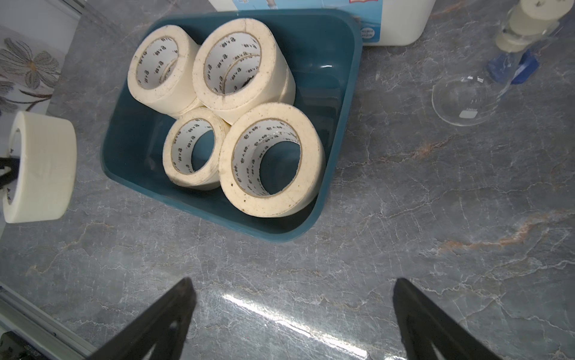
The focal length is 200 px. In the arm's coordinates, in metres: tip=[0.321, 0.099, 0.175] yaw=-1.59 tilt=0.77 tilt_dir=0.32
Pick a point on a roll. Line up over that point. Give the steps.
Roll: at (274, 123)
Where the gripper would land: (334, 255)
Error right in the picture ~ -0.050 m
Error up in the picture ~ 0.132 m
Picture right, in the arm's axes = (cos(yaw), sin(yaw)) = (cos(-1.59), sin(-1.59)) = (-0.019, -1.000)
Picture up, in the arm's axes = (-sin(yaw), cos(yaw)) = (1.000, -0.019)
Move = error right * picture right + error up * picture up = -0.050 * (-0.019, -1.000) + 0.132 * (1.000, -0.019) = (0.133, 0.047) m
New position = tip + move = (0.321, 0.099) + (0.133, 0.047) = (0.454, 0.146) m
Distance to move = sqrt(0.133**2 + 0.047**2) = 0.141 m
Lined up to begin with (within 0.02 m)? 0.141 >= 0.02, so no
